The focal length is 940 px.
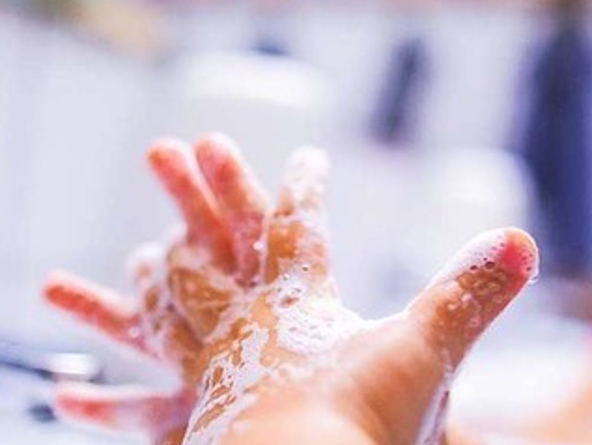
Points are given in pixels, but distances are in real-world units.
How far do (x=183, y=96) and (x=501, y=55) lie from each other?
1222 mm

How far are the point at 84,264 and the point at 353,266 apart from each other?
391mm

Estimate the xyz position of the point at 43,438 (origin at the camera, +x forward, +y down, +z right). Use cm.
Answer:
(64, 15, -17)

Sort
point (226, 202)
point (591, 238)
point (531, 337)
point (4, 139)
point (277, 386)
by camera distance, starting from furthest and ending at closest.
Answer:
point (591, 238), point (531, 337), point (4, 139), point (226, 202), point (277, 386)

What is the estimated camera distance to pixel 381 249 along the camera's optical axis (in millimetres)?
1305

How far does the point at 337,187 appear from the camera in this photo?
1.27 meters

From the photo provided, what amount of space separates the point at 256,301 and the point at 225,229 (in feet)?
0.15

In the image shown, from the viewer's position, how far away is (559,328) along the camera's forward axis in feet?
5.00

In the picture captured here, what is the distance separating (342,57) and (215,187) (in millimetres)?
1592

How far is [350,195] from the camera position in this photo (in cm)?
134

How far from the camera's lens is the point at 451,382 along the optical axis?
29 centimetres

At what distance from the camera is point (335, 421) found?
0.83 ft

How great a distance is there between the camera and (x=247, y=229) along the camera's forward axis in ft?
1.15

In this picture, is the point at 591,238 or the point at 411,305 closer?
the point at 411,305

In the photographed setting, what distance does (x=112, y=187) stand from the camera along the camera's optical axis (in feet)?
2.67

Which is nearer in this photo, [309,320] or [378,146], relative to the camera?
[309,320]

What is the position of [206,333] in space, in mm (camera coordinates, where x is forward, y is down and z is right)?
(347, 41, -33)

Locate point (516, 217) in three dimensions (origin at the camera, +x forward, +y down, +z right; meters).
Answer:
(1.51, -0.01, 0.35)

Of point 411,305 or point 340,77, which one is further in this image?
point 340,77

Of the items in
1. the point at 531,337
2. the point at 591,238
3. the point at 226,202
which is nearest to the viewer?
the point at 226,202

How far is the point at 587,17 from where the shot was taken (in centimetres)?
181

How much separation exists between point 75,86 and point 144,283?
411 millimetres

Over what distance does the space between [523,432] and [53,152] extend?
0.50 metres
